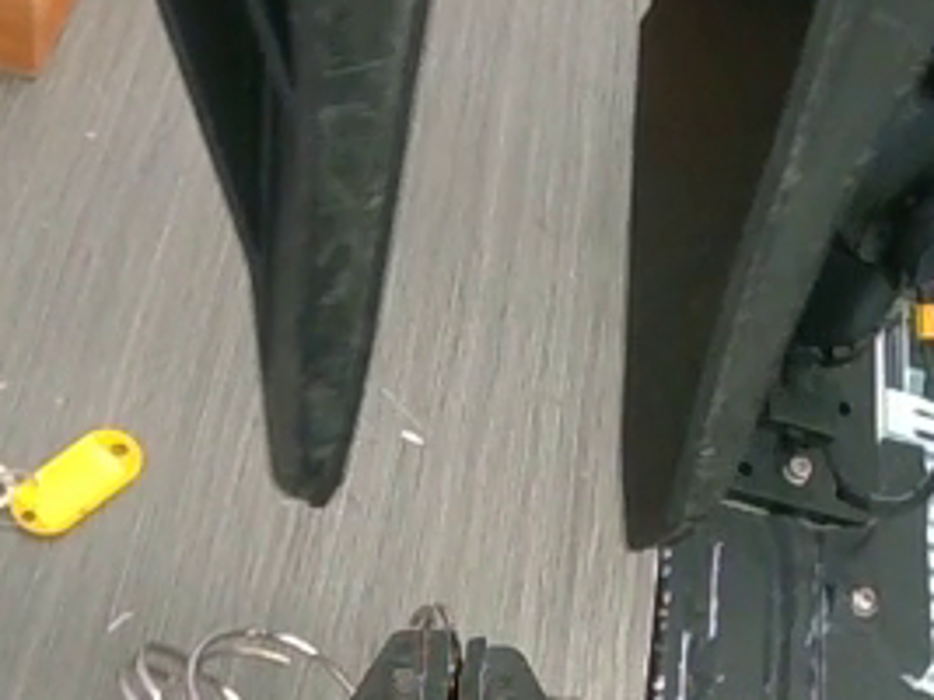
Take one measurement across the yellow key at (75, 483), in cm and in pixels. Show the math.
Actual size: about 4.8 cm
Edges: (17, 524), (135, 442)
Size in the image = sqrt((135 - 17)^2 + (524 - 442)^2) = 144 px
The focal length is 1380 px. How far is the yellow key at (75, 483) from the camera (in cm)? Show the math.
Depth = focal length * actual size / size in the image = 1380 * 4.8 / 144 = 46.0 cm
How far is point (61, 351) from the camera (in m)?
0.48
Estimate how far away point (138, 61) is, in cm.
54.8
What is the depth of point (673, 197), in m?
0.15
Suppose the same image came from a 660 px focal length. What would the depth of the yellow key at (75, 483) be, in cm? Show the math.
Depth = focal length * actual size / size in the image = 660 * 4.8 / 144 = 22.0 cm
